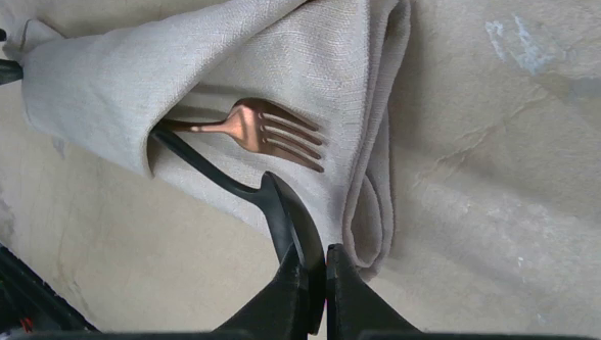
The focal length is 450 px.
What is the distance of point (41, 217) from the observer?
40.9 cm

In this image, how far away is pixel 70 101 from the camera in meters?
0.260

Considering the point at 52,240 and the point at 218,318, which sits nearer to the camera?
the point at 218,318

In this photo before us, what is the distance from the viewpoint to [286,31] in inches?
6.72

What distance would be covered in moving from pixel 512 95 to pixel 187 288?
24.5 centimetres

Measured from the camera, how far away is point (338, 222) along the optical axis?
17.8cm

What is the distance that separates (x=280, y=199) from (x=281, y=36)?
6.4 centimetres

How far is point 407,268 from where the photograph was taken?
202 millimetres

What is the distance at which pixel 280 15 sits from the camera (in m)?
0.172

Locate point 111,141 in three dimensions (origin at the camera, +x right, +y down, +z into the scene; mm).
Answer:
(-102, -15, 246)

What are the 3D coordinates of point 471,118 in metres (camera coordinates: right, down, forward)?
(0.065, -0.019, 0.167)

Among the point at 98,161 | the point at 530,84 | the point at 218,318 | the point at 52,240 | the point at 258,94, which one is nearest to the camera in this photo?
the point at 530,84

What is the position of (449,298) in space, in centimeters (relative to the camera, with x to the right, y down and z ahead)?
(6.7, 5.8, 19.3)

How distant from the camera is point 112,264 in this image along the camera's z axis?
360 mm

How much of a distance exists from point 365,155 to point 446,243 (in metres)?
0.057

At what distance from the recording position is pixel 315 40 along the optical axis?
166 millimetres

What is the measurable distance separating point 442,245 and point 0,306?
47.5 centimetres

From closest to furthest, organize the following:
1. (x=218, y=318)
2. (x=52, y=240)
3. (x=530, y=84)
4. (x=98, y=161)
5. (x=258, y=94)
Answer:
1. (x=530, y=84)
2. (x=258, y=94)
3. (x=218, y=318)
4. (x=98, y=161)
5. (x=52, y=240)

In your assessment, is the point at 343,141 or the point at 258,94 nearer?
the point at 343,141

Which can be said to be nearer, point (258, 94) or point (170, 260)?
point (258, 94)

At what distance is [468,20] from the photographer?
0.158 meters

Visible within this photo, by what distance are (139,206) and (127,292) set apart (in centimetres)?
9.5

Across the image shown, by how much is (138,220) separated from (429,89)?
9.05 inches
